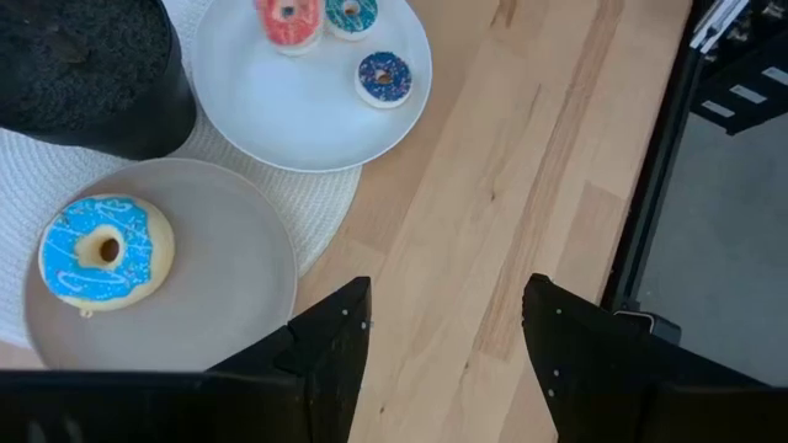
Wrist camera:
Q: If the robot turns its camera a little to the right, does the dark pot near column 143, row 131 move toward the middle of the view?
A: no
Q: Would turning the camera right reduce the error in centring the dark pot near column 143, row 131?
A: no
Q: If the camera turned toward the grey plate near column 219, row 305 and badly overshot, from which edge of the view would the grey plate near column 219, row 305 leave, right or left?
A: right
